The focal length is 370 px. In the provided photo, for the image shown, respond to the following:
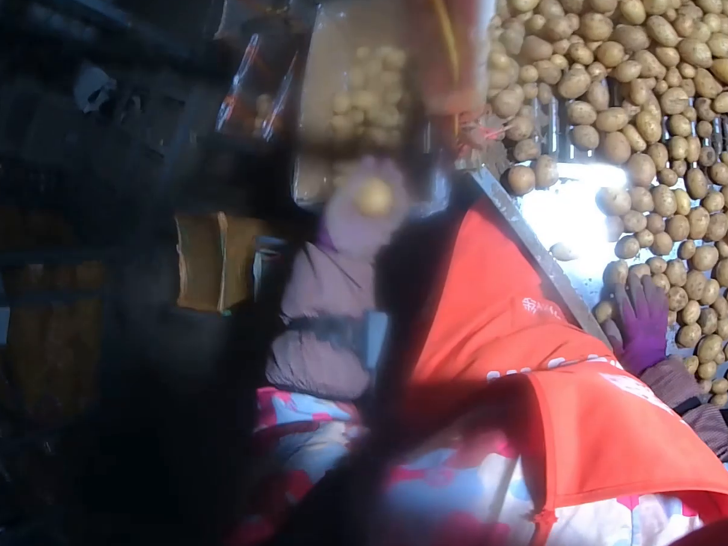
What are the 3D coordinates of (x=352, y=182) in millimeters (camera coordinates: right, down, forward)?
(-16, -114, 460)

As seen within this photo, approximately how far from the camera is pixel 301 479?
232 mm

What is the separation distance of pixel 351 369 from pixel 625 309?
401 millimetres

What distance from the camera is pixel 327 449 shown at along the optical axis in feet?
0.900

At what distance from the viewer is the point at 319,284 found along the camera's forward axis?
0.418 m

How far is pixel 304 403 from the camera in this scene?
0.365 metres

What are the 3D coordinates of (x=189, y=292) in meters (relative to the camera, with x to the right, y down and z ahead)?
(-0.472, 0.053, 0.920)

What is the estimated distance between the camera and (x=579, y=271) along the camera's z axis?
522 millimetres

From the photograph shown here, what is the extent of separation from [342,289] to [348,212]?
10.0 centimetres

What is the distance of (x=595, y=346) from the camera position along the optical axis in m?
0.395

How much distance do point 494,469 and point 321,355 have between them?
236 mm

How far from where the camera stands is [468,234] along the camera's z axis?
0.569 m

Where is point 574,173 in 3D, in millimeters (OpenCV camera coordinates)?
(333, -159, 506)

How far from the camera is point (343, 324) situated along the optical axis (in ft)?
1.383

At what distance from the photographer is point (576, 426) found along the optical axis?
0.585ft
